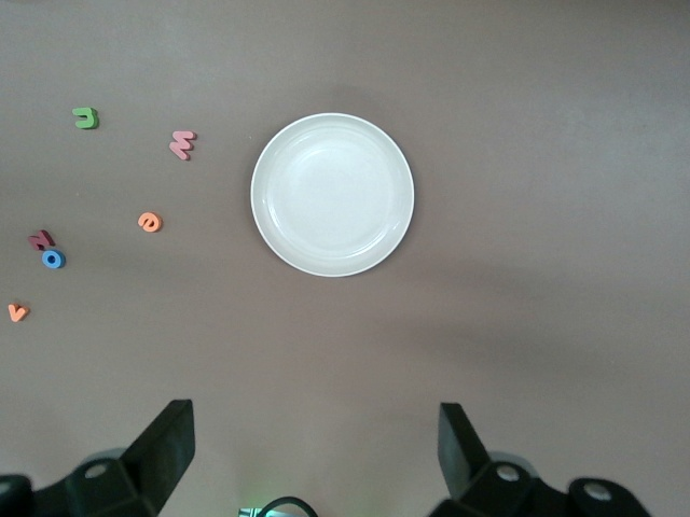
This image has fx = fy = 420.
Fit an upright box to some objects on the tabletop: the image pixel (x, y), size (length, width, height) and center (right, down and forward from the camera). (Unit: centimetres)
- white plate: [332, 194]; [19.4, 19.3, 2.0]; [-1.5, -7.5, 52.0] cm

